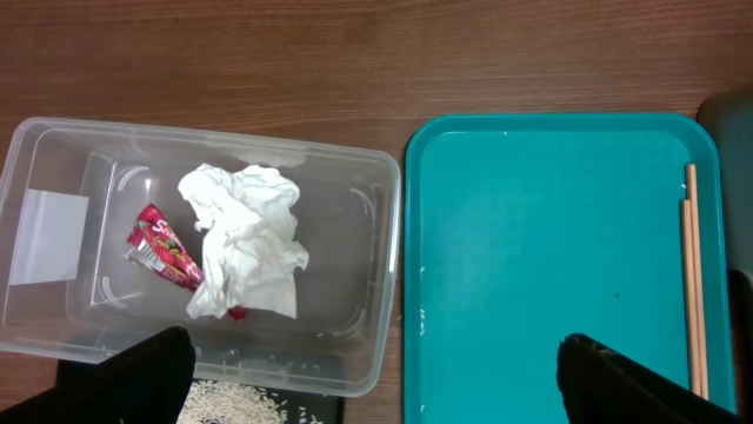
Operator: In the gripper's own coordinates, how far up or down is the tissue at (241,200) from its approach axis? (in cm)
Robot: down by 7.2 cm
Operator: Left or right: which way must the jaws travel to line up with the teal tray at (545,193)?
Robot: right
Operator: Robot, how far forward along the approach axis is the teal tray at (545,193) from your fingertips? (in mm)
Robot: 285 mm
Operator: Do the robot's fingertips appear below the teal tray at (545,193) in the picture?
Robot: yes
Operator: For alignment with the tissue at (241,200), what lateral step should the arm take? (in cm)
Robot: left by 12.5 cm
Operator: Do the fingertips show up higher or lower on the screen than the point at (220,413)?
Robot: higher
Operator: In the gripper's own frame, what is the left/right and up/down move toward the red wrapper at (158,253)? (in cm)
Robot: left by 20.4 cm / down by 11.7 cm
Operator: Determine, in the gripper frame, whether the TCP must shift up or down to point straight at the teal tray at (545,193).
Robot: down
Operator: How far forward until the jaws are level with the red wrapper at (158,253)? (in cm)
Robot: 22.9 cm
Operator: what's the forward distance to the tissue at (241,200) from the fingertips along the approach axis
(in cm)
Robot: 24.8 cm
